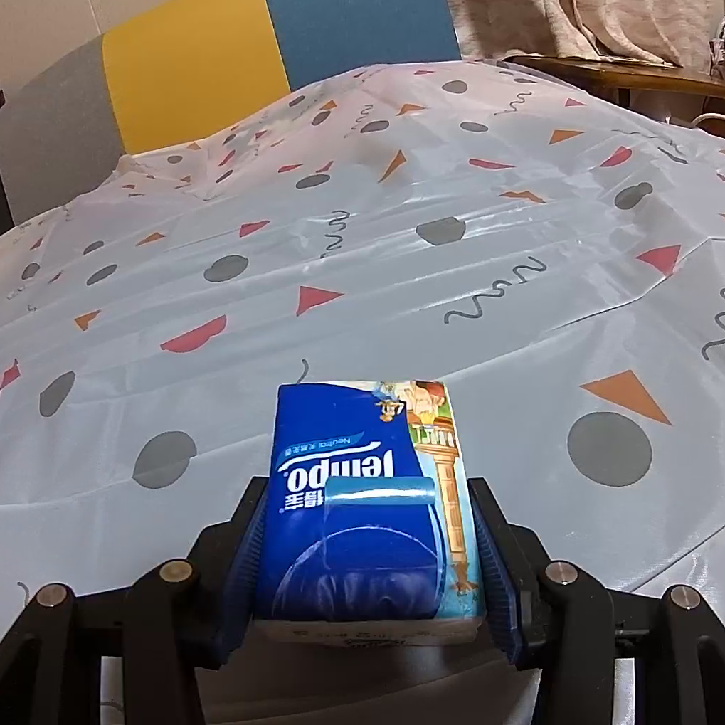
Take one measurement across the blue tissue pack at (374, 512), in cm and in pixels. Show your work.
Physical size ~ 4.9 cm
Endpoints: (265, 514), (471, 512)
Apparent size = sqrt((471 - 265)**2 + (514 - 512)**2) = 206 px
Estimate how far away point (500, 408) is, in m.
0.15
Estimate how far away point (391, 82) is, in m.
0.46
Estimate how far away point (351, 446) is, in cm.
11.0
